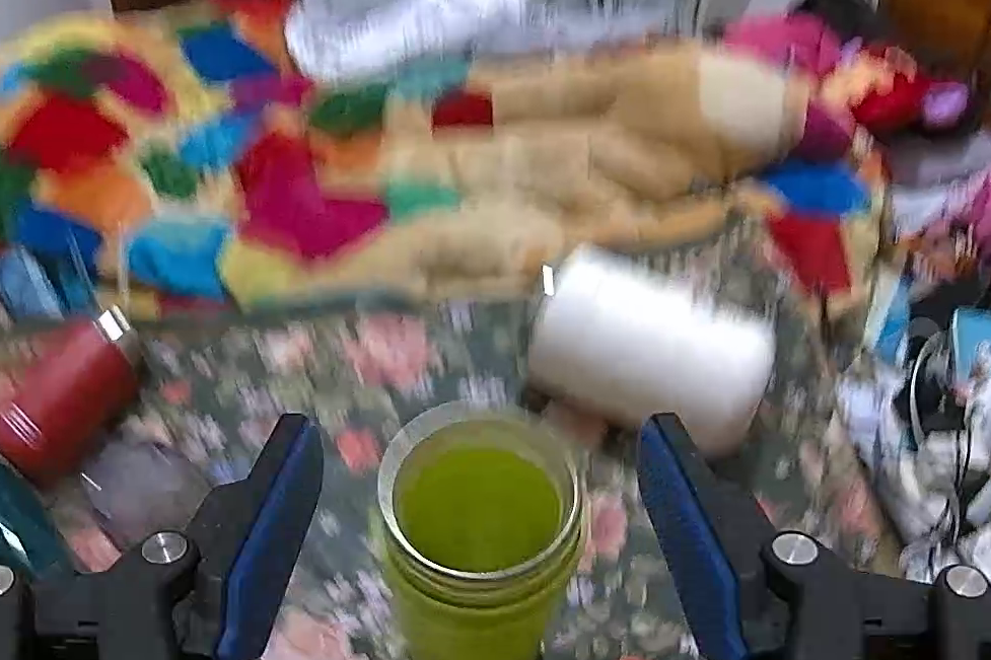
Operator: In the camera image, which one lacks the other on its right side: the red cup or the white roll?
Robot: the white roll
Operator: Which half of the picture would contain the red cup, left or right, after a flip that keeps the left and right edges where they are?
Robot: left
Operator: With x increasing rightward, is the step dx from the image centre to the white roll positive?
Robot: yes
